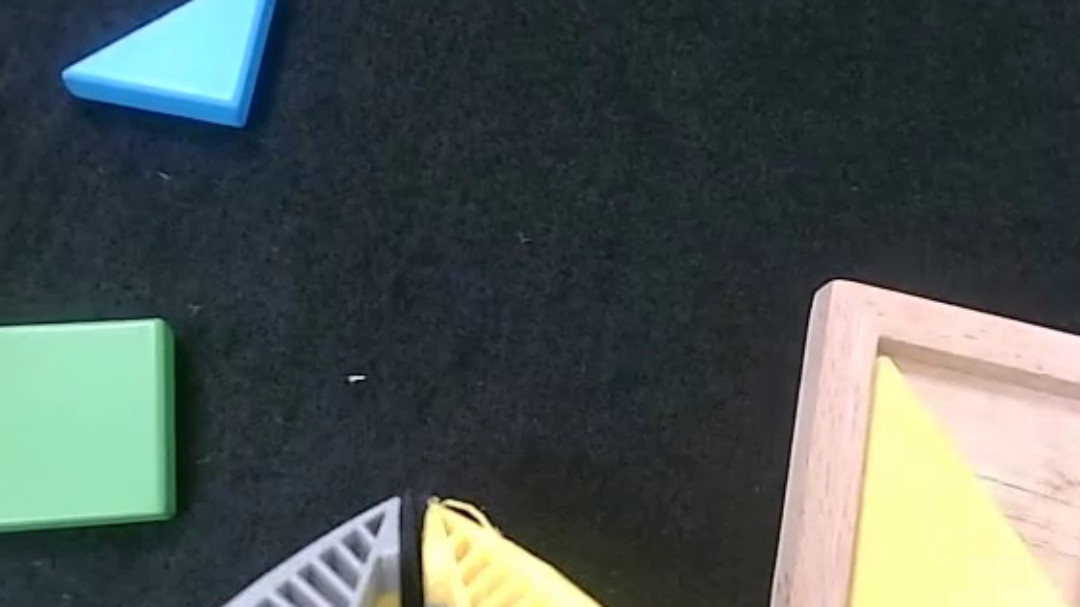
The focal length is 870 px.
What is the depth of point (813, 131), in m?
0.182
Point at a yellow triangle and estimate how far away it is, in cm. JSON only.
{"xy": [940, 598], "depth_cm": 15.9}
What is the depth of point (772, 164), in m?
0.180
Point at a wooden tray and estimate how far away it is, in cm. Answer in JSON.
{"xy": [819, 521], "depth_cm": 16.3}
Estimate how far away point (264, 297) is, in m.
0.167
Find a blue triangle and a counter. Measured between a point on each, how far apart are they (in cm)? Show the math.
Blue triangle: pixel (191, 54), depth ~ 17.1 cm
Counter: pixel (593, 172), depth ~ 17.7 cm
Offset in the image plane ~ 8.2 cm
Depth offset = 17.7 - 17.1 = 0.6 cm
Total distance = sqrt(offset in the image plane**2 + depth offset**2) = sqrt(8.2**2 + 0.6**2) = 8.2 cm
